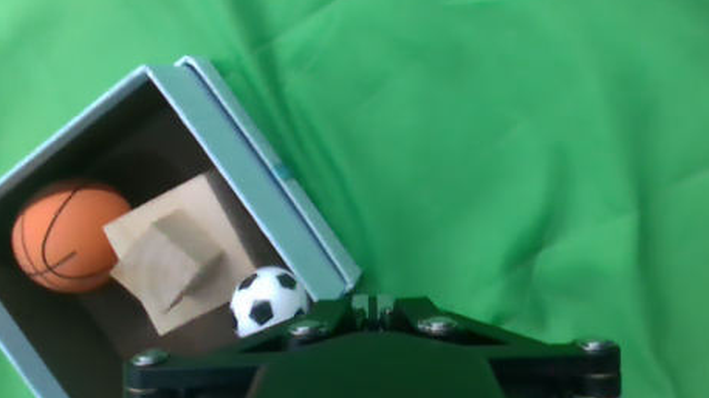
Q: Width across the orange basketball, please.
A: Something like 50 mm.
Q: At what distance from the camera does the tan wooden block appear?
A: It's 310 mm away.
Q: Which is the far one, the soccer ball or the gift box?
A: Farther: the gift box
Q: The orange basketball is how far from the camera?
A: About 349 mm.
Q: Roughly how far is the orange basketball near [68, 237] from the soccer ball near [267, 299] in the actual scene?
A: They're about 115 mm apart.
